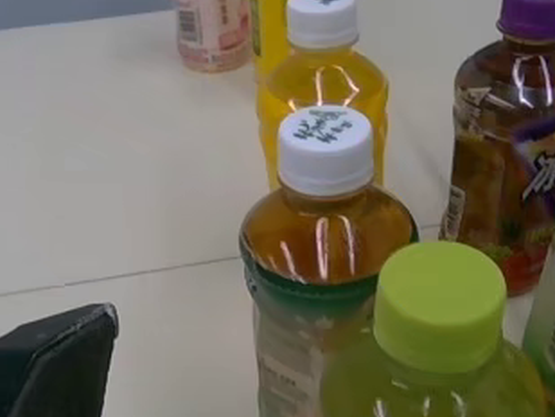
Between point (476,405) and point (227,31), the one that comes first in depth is point (476,405).
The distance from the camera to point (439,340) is 164 mm.
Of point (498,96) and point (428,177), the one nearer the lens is point (498,96).
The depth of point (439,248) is 180 mm.
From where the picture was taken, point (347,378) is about 188 mm away.
